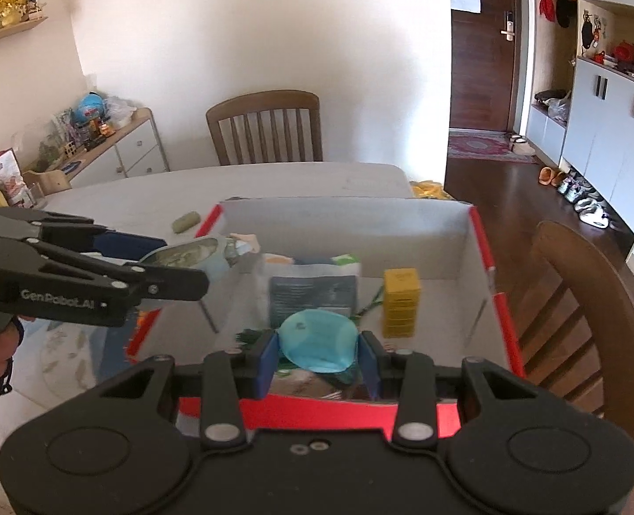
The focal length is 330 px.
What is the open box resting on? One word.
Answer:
Table
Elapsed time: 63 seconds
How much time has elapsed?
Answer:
63 seconds have elapsed.
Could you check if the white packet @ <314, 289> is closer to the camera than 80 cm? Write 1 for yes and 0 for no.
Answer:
1
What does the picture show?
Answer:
Black grippers work at an open white and red box of assorted items on a table in a home.
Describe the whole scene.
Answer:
A black gripper holds a translucent blue object in front of an open white and red box on a table, with a yellow block and other items inside the box. Another gripper arm reaches in from the left. Behind are wooden chairs, a small cabinet, a dark door and shoes on the floor by white cupboards.
